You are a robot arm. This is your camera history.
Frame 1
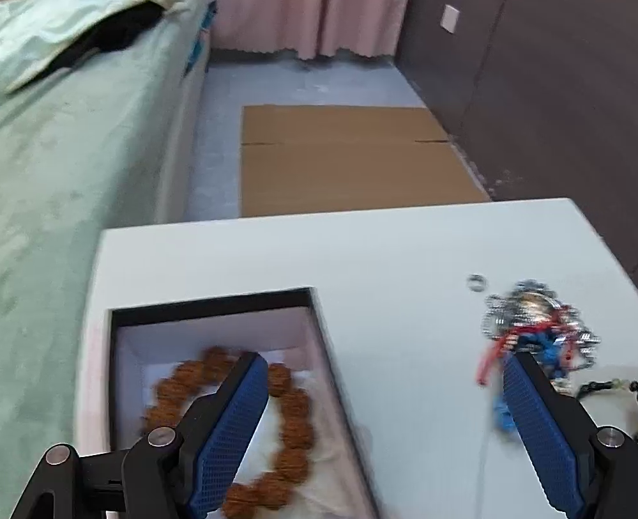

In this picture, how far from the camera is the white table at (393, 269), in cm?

28.2 cm

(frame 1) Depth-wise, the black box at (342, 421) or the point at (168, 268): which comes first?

The black box at (342, 421)

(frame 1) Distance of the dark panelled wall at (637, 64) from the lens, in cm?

49.0 cm

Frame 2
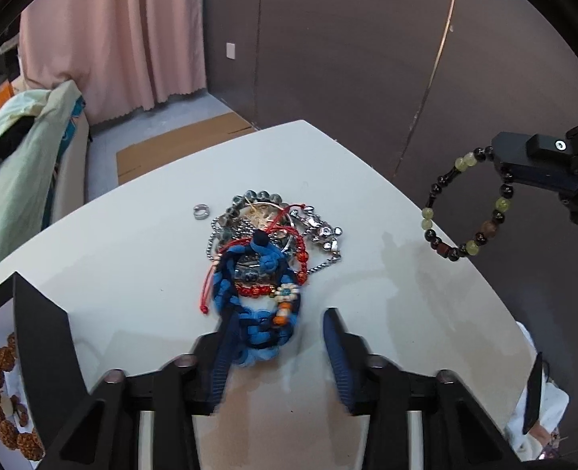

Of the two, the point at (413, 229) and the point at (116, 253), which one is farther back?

The point at (413, 229)

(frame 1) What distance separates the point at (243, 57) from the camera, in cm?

159.1 cm

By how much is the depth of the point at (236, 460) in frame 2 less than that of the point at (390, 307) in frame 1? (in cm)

17.5 cm

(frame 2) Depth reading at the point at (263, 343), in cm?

11.2 cm

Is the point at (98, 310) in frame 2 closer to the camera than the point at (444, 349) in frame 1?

Yes

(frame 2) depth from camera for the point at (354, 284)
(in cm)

15.7 cm

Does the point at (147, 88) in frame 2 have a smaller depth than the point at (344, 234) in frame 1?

No

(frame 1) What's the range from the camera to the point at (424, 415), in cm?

21.1 cm

